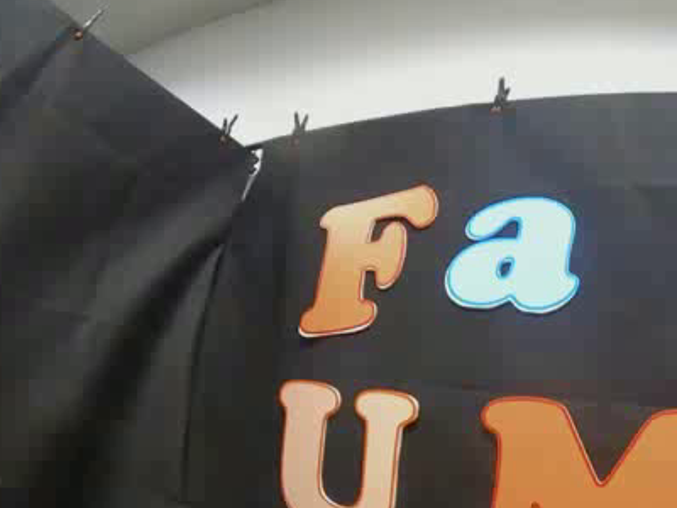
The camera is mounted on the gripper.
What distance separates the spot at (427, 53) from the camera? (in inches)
about 61.5 in

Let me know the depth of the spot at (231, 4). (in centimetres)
about 251.9 cm

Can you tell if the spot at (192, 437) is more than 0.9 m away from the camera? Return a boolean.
true

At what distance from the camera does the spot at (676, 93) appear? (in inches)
about 32.2 in

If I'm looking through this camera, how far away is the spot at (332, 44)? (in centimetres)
about 185.6 cm

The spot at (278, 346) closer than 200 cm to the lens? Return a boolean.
true

